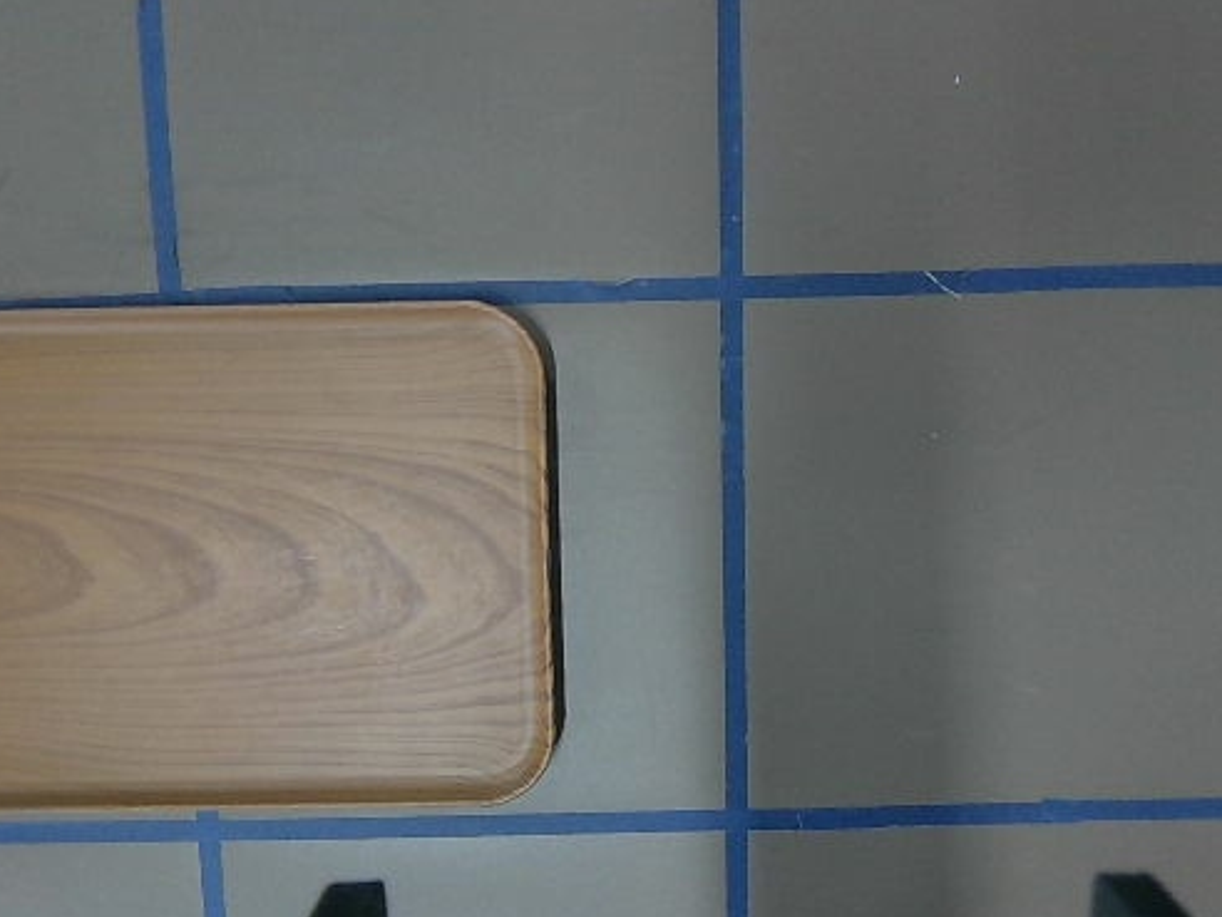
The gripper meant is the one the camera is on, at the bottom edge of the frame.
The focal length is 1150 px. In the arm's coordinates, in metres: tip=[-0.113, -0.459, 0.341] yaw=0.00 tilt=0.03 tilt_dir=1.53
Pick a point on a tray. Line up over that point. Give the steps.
Tray: pixel (180, 552)
Going straight down, the gripper lands at: (676, 561)
Error right in the image ≈ -0.220 m
Error up in the image ≈ 0.007 m
Image right, in the arm's axes = (cos(yaw), sin(yaw)) = (cos(0.00), sin(0.00)) = (1.000, 0.000)
Image up, in the arm's axes = (-sin(yaw), cos(yaw)) = (0.000, 1.000)
Move = error right * image right + error up * image up = -0.220 * (1.000, 0.000) + 0.007 * (0.000, 1.000) = (-0.220, 0.007) m
New position = tip + move = (-0.113, -0.459) + (-0.220, 0.007) = (-0.333, -0.452) m
Length of the move = sqrt((-0.220)^2 + 0.007^2) = 0.220 m
Lined up before moving (within 0.02 m)? 0.220 >= 0.02, so no
